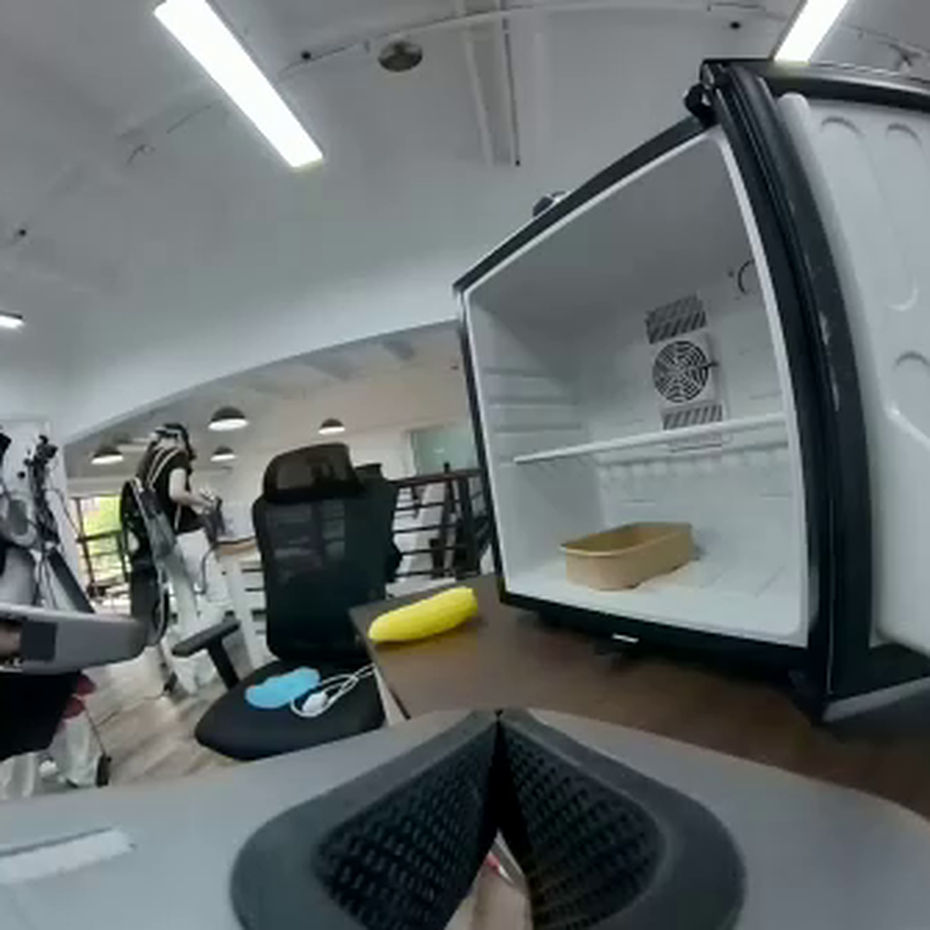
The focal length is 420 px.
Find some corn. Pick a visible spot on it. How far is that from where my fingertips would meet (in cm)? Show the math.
Where the fingertips would meet: at (476, 688), depth ≈ 10.7 cm
Corn: at (420, 617), depth ≈ 56.8 cm
Forward = object depth − fingertip depth = 56.8 − 10.7 = 46.1 cm
Right of the fingertips ≈ -10.7 cm
Down from the fingertips ≈ 12.4 cm
Distance = √(forward² + right² + down²) = √(46.1² + (-10.7)² + 12.4²) = 48.9 cm
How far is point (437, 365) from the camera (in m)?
4.720
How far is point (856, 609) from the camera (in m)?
0.219
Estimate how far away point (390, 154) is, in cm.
258.9
